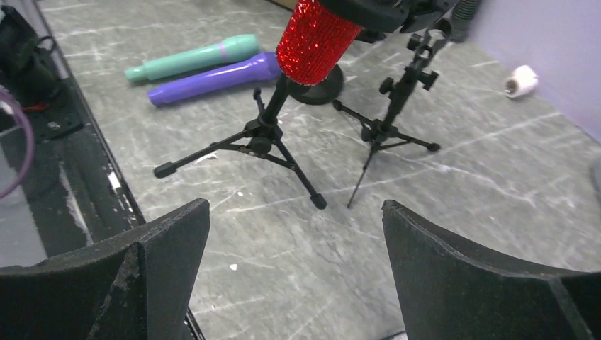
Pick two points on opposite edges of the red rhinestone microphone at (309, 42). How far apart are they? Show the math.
Physical size: about 3.9 cm
Opposite edges: (285, 28), (338, 60)
Size in the image = sqrt((338 - 285)^2 + (60 - 28)^2) = 62 px
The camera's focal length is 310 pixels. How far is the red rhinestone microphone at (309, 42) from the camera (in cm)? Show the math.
Depth = focal length * physical size / size in the image = 310 * 3.9 / 62 = 19.5 cm
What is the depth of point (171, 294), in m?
0.109
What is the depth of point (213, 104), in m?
0.534
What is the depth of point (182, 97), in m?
0.519
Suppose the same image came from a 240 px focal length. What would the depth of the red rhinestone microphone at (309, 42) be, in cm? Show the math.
Depth = focal length * physical size / size in the image = 240 * 3.9 / 62 = 15.1 cm
